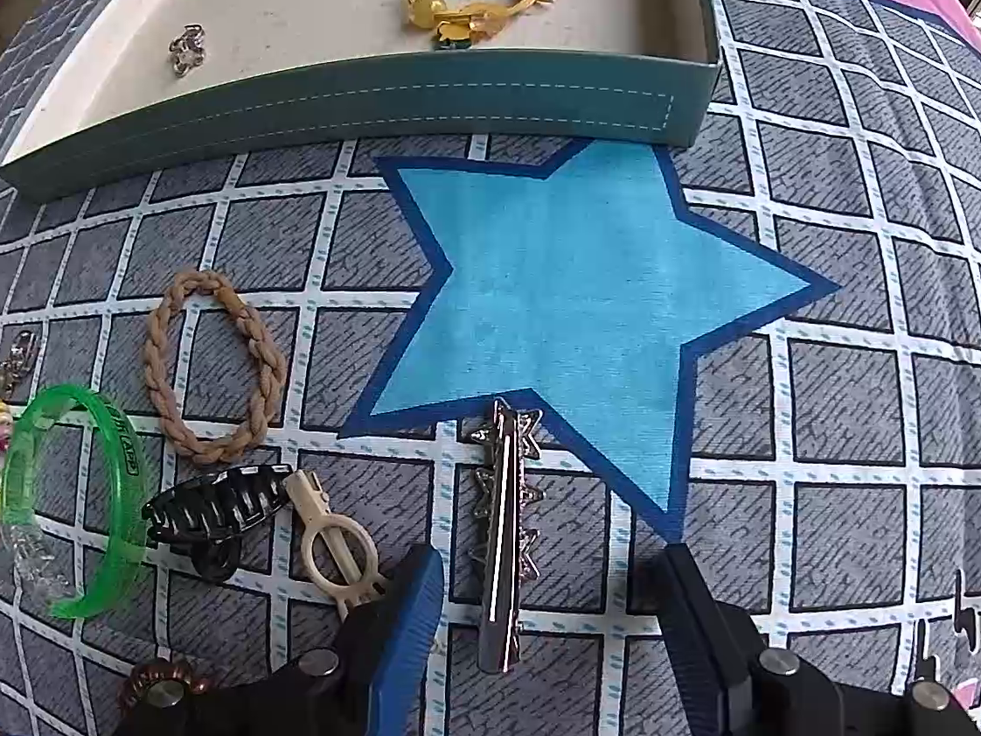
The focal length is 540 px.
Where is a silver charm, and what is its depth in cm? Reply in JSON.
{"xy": [509, 430], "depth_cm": 12.7}
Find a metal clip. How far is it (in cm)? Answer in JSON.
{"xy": [358, 584], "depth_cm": 11.9}
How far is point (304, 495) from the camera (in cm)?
11.8
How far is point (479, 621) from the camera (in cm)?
12.1
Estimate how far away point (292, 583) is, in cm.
12.3
